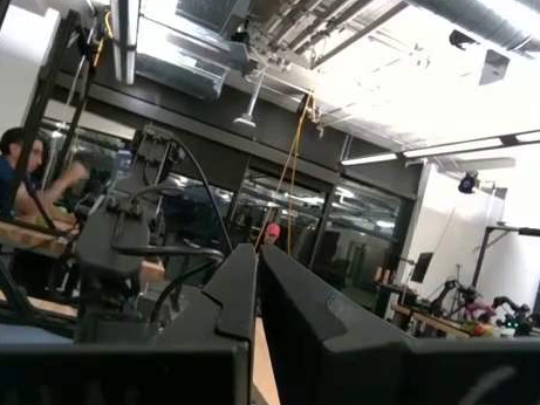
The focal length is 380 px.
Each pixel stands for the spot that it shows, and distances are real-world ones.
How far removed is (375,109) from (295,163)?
1.086 metres

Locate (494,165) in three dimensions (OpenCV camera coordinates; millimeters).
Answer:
(2682, -444, 4890)

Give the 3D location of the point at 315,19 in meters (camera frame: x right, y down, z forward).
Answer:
(0.357, -1.468, 3.103)

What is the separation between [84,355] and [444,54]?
3624 mm

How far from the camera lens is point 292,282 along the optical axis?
0.082 metres

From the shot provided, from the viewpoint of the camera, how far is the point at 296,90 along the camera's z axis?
4.259 metres

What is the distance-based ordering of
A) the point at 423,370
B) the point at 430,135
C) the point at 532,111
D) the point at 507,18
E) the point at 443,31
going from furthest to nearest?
1. the point at 430,135
2. the point at 532,111
3. the point at 443,31
4. the point at 507,18
5. the point at 423,370

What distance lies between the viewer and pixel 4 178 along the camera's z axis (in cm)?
182.3

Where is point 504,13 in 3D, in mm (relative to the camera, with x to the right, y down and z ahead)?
(1259, -1024, 2197)

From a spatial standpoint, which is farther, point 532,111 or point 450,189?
point 450,189

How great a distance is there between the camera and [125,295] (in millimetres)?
371

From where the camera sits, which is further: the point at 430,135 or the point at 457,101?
the point at 430,135

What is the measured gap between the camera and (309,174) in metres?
4.769

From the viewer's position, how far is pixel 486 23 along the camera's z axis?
2.234m

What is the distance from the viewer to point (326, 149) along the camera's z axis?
484.4 cm

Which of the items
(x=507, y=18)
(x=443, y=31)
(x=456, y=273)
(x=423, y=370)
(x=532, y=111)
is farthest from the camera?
(x=456, y=273)

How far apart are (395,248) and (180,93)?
336.9 cm

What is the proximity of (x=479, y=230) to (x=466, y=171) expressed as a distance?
0.757 metres

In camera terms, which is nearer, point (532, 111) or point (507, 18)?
point (507, 18)

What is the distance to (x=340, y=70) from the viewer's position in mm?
3723

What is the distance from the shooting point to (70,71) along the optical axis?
11.144ft

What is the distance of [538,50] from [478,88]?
970 mm

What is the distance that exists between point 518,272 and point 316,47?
311.6 centimetres
